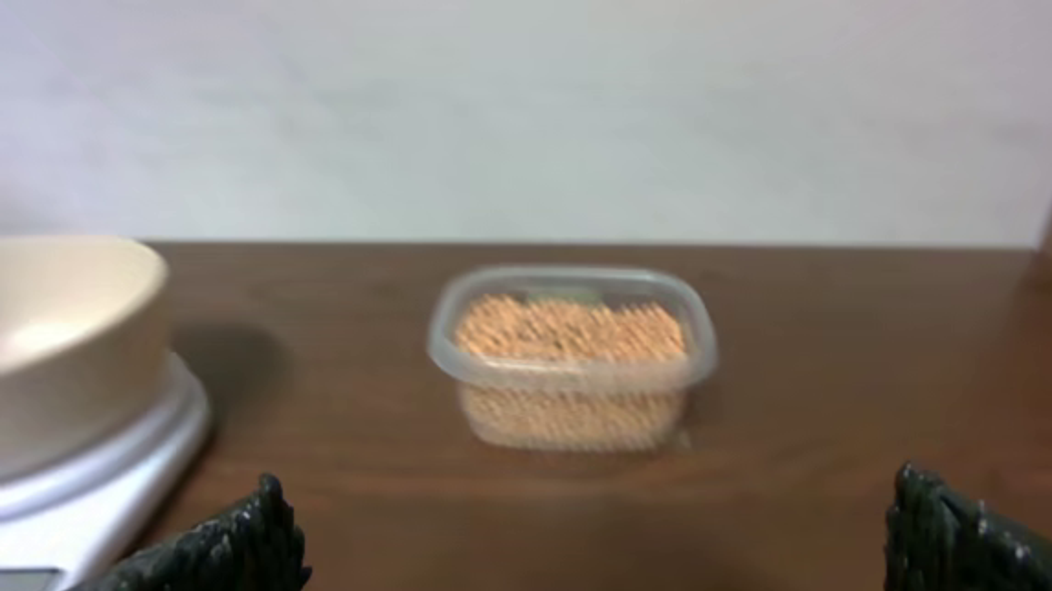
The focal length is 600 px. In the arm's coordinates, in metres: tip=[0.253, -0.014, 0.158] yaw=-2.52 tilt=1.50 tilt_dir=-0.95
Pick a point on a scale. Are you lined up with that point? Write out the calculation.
Scale: at (79, 505)
Where the gripper would land if it went straight down: below the picture
Gap right in the picture ≈ -0.236 m
Gap up in the picture ≈ 0.134 m
Picture right, in the arm's axes = (cos(yaw), sin(yaw)) = (cos(-2.52), sin(-2.52)) = (-0.813, -0.582)
Picture up, in the arm's axes = (-sin(yaw), cos(yaw)) = (0.582, -0.813)
Move = gap right × picture right + gap up × picture up = -0.236 × (-0.813, -0.582) + 0.134 × (0.582, -0.813) = (0.270, 0.028) m
Target = tip + move = (0.253, -0.014) + (0.270, 0.028) = (0.523, 0.014) m
Length of the move = √(0.270² + 0.028²) = 0.271 m
Lined up (within 0.02 m)? 0.271 ≥ 0.02, so no
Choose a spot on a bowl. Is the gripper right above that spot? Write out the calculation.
Bowl: at (50, 382)
Where the gripper would land if it went straight down: below the picture
Gap right in the picture ≈ -0.223 m
Gap up in the picture ≈ 0.137 m
Picture right, in the arm's axes = (cos(yaw), sin(yaw)) = (cos(-2.52), sin(-2.52)) = (-0.813, -0.582)
Picture up, in the arm's axes = (-sin(yaw), cos(yaw)) = (0.582, -0.813)
Move = gap right × picture right + gap up × picture up = -0.223 × (-0.813, -0.582) + 0.137 × (0.582, -0.813) = (0.261, 0.018) m
Target = tip + move = (0.253, -0.014) + (0.261, 0.018) = (0.514, 0.004) m
Length of the move = √(0.261² + 0.018²) = 0.262 m
Lined up (within 0.02 m)? 0.262 ≥ 0.02, so no
